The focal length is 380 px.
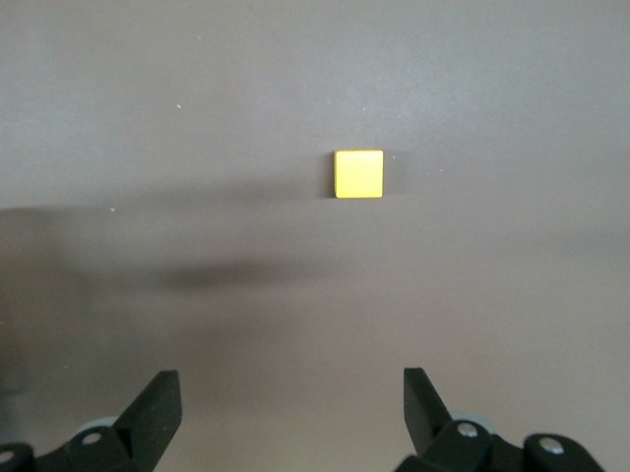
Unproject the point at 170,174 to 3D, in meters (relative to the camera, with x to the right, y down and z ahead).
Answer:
(-0.174, -0.075, 0.451)

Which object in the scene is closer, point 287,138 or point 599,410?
point 287,138

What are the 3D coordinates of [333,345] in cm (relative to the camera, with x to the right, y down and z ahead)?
(2.1, 14.3, 50.4)

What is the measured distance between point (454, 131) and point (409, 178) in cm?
7.3

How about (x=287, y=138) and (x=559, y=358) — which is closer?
(x=287, y=138)

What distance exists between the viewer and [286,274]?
48.0cm

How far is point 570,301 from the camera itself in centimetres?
48.7

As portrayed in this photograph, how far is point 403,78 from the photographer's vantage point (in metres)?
0.423

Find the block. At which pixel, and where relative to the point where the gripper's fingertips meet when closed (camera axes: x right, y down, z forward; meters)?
(358, 174), offset (0.055, -0.128, 0.247)

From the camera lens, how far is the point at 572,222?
46.2 cm

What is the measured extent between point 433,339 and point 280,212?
0.856ft

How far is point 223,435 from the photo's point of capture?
539 mm

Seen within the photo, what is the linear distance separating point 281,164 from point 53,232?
0.296 metres

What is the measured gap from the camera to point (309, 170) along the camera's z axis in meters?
0.449

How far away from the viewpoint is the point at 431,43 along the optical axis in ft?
1.358

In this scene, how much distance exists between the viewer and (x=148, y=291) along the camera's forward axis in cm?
48.7

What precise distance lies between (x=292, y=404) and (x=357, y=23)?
48.5 cm
